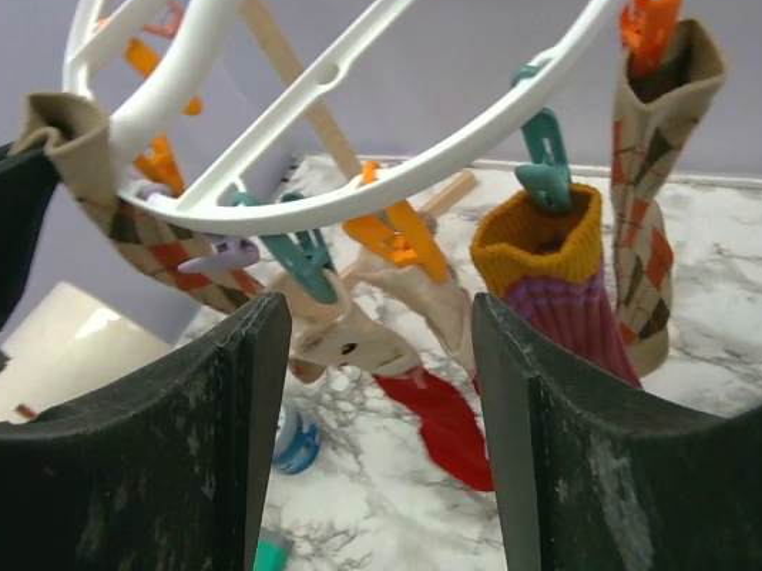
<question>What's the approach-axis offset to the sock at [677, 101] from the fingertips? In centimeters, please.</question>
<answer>12.0 centimeters</answer>
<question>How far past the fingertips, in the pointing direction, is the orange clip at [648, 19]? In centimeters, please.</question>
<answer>14.4 centimeters</answer>
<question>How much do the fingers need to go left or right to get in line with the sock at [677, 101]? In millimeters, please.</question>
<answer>129 millimeters to the right</answer>
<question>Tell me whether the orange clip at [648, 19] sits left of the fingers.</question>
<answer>nope</answer>
